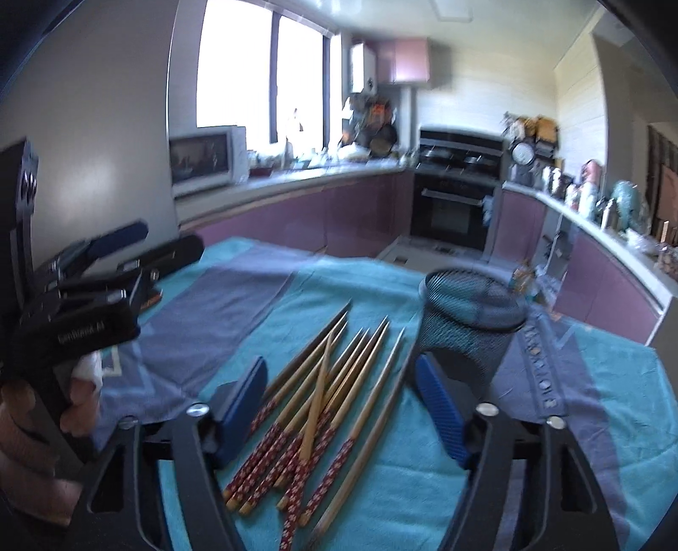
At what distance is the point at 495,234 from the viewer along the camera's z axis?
6.672 feet

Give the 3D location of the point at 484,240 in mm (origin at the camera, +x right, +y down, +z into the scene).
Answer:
(1346, -495, 2123)

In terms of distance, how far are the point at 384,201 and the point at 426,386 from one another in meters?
2.069

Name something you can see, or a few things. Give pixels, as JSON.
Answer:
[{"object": "black mesh cup", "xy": [470, 321]}]

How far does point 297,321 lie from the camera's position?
12.03 inches

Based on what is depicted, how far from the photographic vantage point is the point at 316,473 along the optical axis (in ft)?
0.504

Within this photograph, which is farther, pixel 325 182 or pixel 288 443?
pixel 325 182

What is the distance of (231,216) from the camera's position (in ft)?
2.364

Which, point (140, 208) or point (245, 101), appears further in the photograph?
point (245, 101)

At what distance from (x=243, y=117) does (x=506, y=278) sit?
7.829 feet

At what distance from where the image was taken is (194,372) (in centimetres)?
22.8

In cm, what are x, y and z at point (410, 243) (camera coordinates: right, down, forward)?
(70.2, -49.3, 251.0)

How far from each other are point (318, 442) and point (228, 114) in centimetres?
170.9

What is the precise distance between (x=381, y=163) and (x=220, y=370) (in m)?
2.142

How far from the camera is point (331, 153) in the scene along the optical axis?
211.6 cm

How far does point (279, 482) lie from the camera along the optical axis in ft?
0.468

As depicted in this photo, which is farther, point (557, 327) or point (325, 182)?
point (325, 182)

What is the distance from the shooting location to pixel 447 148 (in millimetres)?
2131
